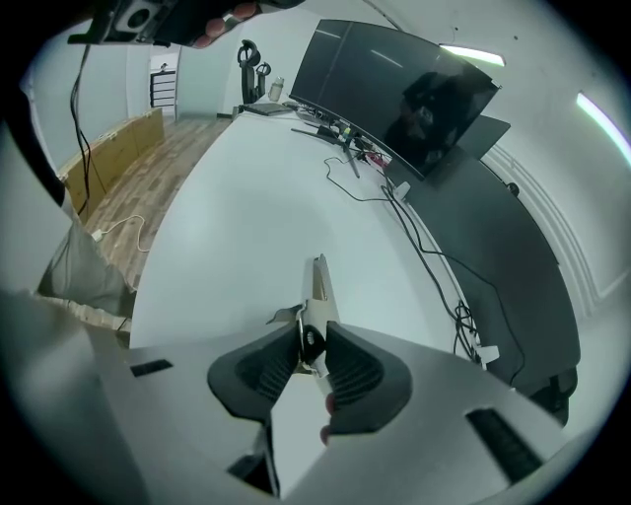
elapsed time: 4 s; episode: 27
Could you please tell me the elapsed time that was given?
4 s
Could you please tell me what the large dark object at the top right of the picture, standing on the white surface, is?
A monitor
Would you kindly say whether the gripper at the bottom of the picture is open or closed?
Closed or nearly closed
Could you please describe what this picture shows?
A wide-angle view over a gripper shows a long white desk with a black monitor and tangled cables along its right side, in a room with a wood-look floor.
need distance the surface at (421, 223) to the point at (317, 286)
About 43.7 centimetres, straight-line.
